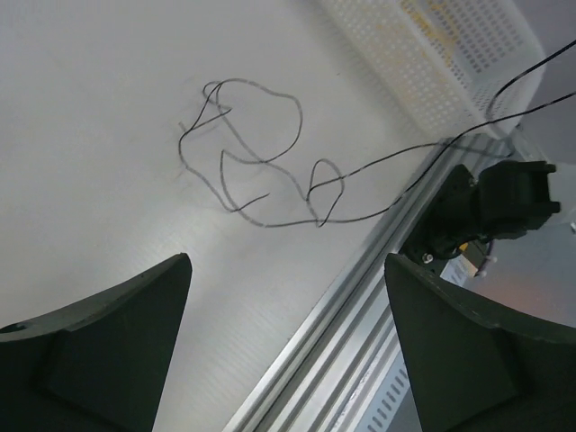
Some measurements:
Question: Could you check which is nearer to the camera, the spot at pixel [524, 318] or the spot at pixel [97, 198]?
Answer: the spot at pixel [524, 318]

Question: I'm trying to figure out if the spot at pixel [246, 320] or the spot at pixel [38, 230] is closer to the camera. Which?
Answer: the spot at pixel [38, 230]

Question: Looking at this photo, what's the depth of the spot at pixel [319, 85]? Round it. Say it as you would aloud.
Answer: forty-eight centimetres

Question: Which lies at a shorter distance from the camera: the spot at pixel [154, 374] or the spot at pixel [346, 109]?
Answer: the spot at pixel [154, 374]

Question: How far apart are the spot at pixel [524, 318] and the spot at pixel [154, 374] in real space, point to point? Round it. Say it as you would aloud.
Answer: eleven centimetres

